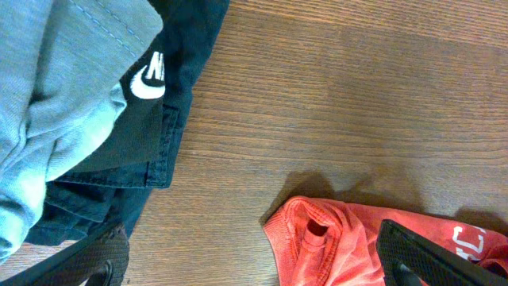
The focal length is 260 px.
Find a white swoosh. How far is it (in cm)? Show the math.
Location: (145, 91)
Opposite edges: (135, 75), (156, 98)
Size in the image = √((156 − 135)² + (98 − 75)²) = 31 px
Real size ≈ 1.5 cm
Depth = focal length × real size / size in the image = 260 × 1.5 / 31 = 12.6 cm
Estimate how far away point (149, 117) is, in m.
0.134
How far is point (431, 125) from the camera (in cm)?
22.0
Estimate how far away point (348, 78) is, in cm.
19.6
